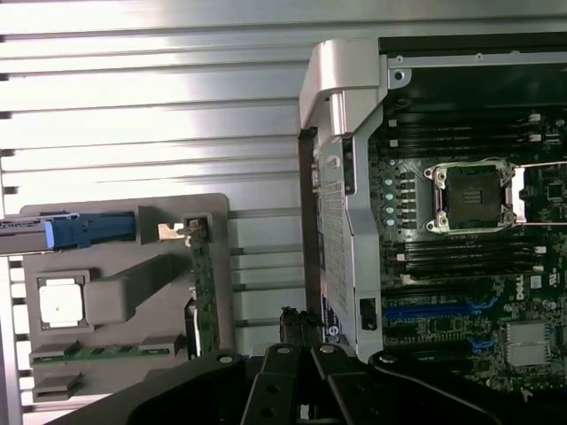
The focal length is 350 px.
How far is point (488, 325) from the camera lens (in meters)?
0.371

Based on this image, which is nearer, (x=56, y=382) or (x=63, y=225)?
(x=63, y=225)

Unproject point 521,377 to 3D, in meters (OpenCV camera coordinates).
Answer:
(0.258, 0.174, 0.373)

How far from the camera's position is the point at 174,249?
1.222 ft

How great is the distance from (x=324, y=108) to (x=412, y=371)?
206mm

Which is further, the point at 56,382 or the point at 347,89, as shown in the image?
the point at 56,382

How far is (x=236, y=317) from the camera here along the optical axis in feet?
1.257

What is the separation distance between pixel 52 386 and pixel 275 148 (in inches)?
13.18

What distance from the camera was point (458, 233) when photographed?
1.197ft

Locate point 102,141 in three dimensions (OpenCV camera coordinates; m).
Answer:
(-0.194, -0.081, 0.373)

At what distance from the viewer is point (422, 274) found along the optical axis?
1.191 feet

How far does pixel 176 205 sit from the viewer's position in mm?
372

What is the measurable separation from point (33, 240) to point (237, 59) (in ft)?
0.868

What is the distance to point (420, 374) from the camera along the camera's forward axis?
9.3 cm

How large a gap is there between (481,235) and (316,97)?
0.252 meters

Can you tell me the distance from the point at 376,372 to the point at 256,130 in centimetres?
31.7

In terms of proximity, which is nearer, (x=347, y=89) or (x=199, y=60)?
(x=347, y=89)

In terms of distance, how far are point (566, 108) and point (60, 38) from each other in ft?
1.780

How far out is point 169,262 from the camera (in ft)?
1.212

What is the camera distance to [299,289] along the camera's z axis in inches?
15.09

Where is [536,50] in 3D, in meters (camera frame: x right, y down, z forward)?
(0.158, -0.104, 0.215)
